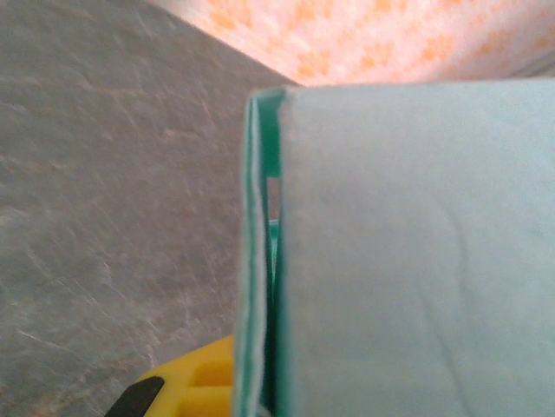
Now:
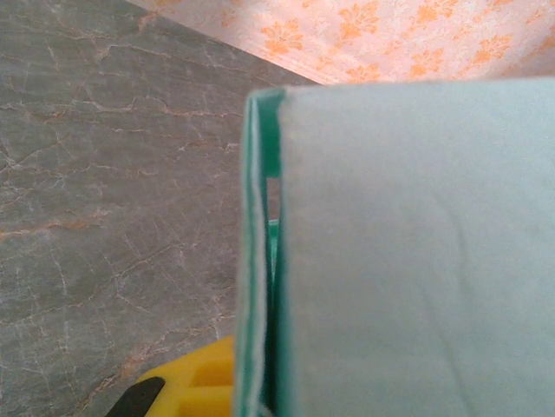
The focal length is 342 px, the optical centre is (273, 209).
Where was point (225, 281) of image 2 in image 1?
[163, 297]
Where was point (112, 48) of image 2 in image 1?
out of view
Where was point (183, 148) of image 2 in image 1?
[109, 136]
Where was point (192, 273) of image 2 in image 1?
[122, 291]
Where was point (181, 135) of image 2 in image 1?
[107, 118]
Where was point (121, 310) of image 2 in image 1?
[23, 350]
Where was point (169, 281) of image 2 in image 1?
[91, 305]
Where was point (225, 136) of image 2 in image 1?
[162, 122]
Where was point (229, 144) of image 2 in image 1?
[167, 132]
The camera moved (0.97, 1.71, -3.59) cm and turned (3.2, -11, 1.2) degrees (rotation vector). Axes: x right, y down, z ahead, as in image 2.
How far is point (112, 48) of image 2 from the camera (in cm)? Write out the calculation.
Match in image 1: out of view, so can't triangulate
Depth ≈ 30.8 cm
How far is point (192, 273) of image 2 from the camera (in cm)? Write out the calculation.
Match in image 1: (122, 291)
Lens distortion: small
Without the rotation = (122, 291) rotated by (-3.2, 11, -1.2) degrees = (195, 308)
Disparity in y = 308 - 273 = 35 px
Pixels from centre = 308 - 209 = 99 px
Depth = (focal length * move down - pixels from centre * move ahead) / disparity = (342 * 1.71 - 99 * (-3.59)) / 35 = (584.82 - (-355.41)) / 35 = 940.23 / 35 = 26.9 cm
